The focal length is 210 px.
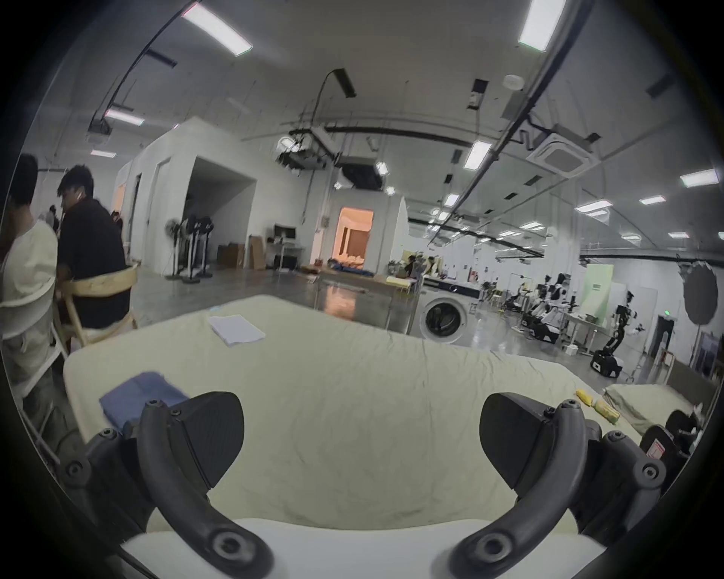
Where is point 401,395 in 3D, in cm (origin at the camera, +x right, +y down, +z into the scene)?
(11.3, 30.7, 56.6)

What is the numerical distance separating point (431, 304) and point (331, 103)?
20.979 feet

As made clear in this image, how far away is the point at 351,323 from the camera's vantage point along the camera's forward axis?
1.101 metres

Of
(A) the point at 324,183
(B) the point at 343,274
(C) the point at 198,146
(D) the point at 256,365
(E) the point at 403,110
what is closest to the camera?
(D) the point at 256,365

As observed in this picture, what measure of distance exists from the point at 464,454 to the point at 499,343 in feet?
11.690

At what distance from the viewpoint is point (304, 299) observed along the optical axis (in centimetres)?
357.8

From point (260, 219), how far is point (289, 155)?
209.5cm

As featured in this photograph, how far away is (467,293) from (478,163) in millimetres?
3567

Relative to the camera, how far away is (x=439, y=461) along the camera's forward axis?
0.337 meters

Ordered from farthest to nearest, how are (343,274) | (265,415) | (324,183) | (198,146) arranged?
(324,183)
(198,146)
(343,274)
(265,415)

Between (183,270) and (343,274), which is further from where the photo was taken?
(183,270)

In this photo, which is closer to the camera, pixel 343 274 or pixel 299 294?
pixel 343 274

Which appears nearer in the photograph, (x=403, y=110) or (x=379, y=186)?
(x=403, y=110)

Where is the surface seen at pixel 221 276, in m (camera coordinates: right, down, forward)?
(-2.870, -0.284, 3.738)

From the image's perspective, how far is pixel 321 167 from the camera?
5834 millimetres

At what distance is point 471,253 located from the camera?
737.8 cm

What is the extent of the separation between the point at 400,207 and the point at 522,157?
4627 mm

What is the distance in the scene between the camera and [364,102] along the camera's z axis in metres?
4.491

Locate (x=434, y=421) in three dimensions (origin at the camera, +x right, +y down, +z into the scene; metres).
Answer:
(0.185, 0.342, 0.467)

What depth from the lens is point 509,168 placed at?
5745 mm

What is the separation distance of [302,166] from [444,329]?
627.8cm

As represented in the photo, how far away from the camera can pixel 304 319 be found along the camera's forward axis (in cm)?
100.8

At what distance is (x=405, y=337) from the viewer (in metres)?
1.066
